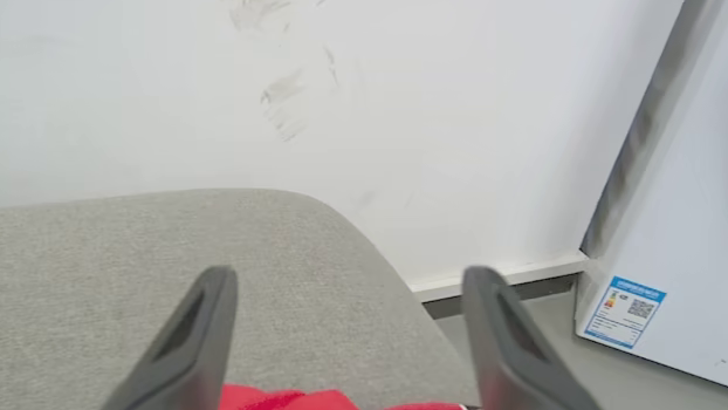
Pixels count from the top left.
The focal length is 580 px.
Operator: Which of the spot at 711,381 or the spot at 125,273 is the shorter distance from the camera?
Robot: The spot at 125,273
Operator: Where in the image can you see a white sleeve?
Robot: I can't answer that: there isn't a white sleeve in the photo.
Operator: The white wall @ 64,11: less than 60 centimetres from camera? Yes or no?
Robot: Yes
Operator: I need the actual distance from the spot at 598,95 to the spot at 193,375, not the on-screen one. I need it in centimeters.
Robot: 76.0 centimetres
